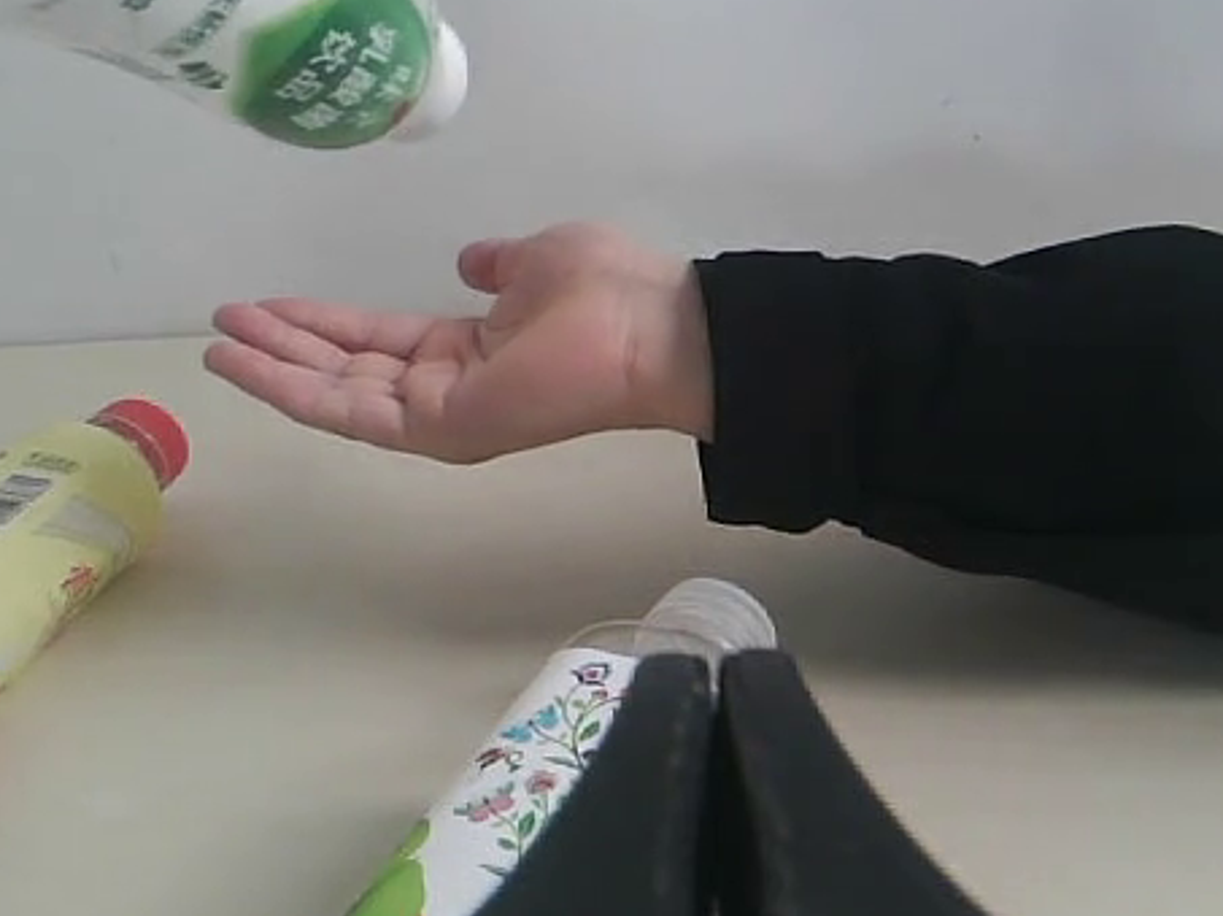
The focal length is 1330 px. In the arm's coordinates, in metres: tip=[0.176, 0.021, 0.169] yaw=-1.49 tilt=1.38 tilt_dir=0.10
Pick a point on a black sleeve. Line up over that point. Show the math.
Black sleeve: at (1137, 433)
Where the gripper would land: below the picture
Offset right in the picture: about 0.115 m
Offset up in the picture: about 0.229 m
Picture right, in the arm's axes = (cos(yaw), sin(yaw)) = (cos(-1.49), sin(-1.49)) = (0.081, -0.997)
Picture up, in the arm's axes = (-sin(yaw), cos(yaw)) = (0.997, 0.081)
Move = offset right * picture right + offset up * picture up = 0.115 * (0.081, -0.997) + 0.229 * (0.997, 0.081) = (0.238, -0.096) m
Target = tip + move = (0.176, 0.021) + (0.238, -0.096) = (0.414, -0.075) m
Length of the move = sqrt(0.238^2 + (-0.096)^2) = 0.257 m
Lined up before the move (within 0.02 m)? 0.257 >= 0.02, so no
